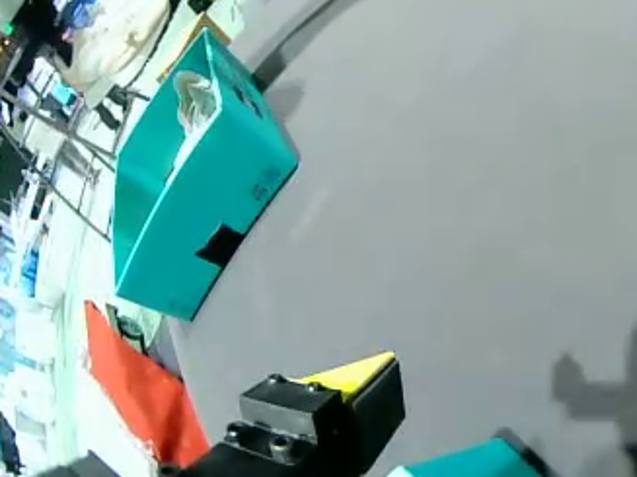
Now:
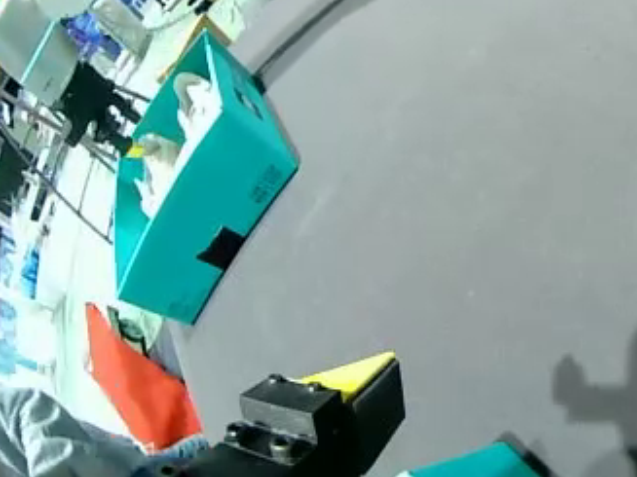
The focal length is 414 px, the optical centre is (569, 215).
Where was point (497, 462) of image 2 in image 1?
[494, 458]
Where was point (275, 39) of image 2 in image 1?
[274, 37]
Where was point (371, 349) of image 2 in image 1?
[370, 349]
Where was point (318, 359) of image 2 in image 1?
[317, 359]
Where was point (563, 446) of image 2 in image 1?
[561, 443]
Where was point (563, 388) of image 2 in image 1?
[562, 386]
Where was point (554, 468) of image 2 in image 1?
[551, 464]
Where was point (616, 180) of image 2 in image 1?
[615, 178]
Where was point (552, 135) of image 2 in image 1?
[551, 133]
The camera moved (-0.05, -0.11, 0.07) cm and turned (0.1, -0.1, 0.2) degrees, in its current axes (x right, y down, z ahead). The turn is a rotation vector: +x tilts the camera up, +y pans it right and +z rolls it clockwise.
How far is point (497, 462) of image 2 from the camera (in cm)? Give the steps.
Same point in image 1: (494, 458)
Lens distortion: too large to triangulate
Estimated depth ≈ 24.5 cm
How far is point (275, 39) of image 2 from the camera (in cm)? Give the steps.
Same point in image 1: (274, 37)
Lens distortion: too large to triangulate
Estimated depth ≈ 59.8 cm
